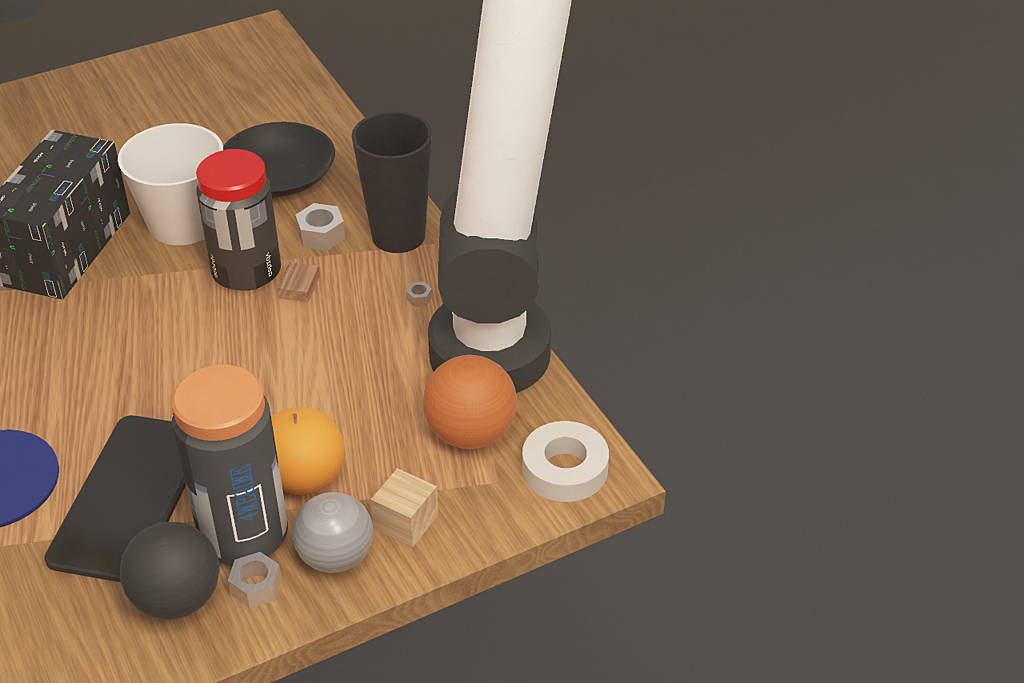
Checking: how far is the phone near (119, 498) from my camera right now?
[A] 1.7 feet
[B] 3.7 feet
Answer: [B] 3.7 feet
Verify: the nut near (250, 569) has smaller depth from the camera than the spot at pixel (270, 198).
[A] Yes
[B] No
Answer: [A] Yes
If I'm looking through this camera, how far away is the jar near (238, 219)?
[A] 4.1 feet
[B] 2.0 feet
Answer: [A] 4.1 feet
Camera-wise, the cube near (404, 507) or the spot at pixel (238, 127), which is closer?
[A] the spot at pixel (238, 127)
[B] the cube near (404, 507)
Answer: [B] the cube near (404, 507)
Looking at this photo, what's the depth of the spot at pixel (216, 511)?
[A] 3.4 feet
[B] 1.8 feet
Answer: [A] 3.4 feet
What distance separates the spot at pixel (295, 466) from the camera?
[A] 1.8 feet
[B] 3.6 feet
Answer: [B] 3.6 feet
Estimate how far from the lens the spot at pixel (991, 510) is.
[A] 6.9 feet
[B] 13.0 feet
Answer: [A] 6.9 feet
